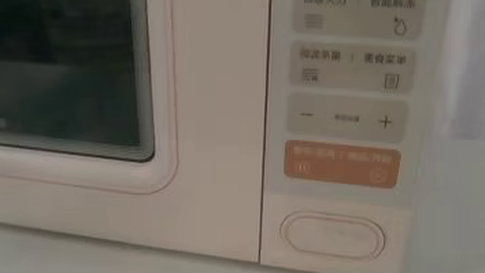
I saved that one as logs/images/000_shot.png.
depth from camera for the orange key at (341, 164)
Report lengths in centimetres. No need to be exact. About 28 cm.
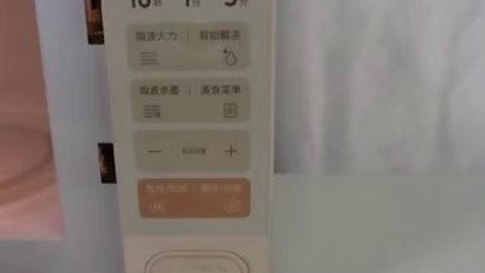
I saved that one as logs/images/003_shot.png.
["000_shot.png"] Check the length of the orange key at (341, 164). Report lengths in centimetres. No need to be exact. About 6 cm.
